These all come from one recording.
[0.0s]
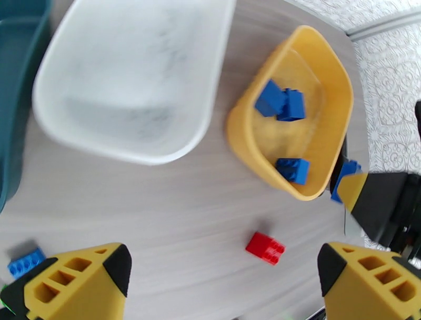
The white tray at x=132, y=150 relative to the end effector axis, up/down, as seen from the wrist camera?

0.5 inches up

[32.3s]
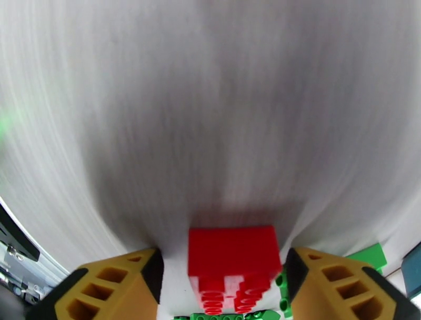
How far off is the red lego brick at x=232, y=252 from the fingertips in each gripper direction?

0.1 inches to the right; 1.0 inches up; 0.5 inches back

